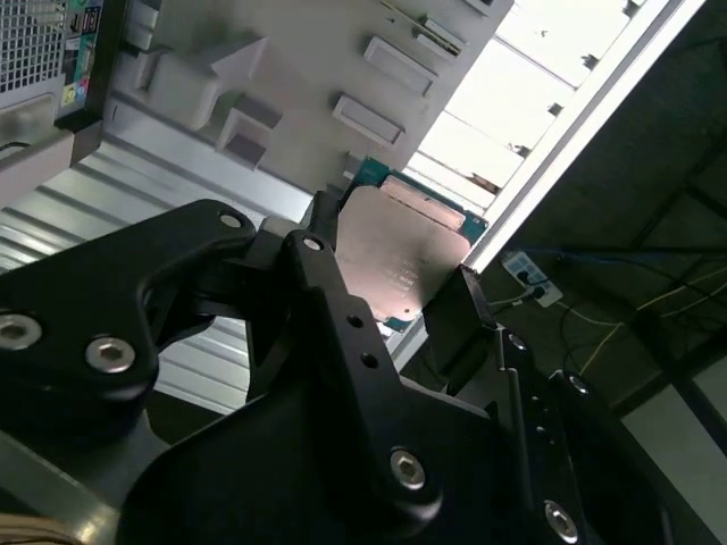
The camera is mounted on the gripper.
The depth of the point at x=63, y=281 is 69 mm.
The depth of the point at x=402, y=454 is 65 mm.
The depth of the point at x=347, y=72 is 341 mm.
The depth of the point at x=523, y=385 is 100 mm.
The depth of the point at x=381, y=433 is 66 mm.
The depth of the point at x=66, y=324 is 62 mm.
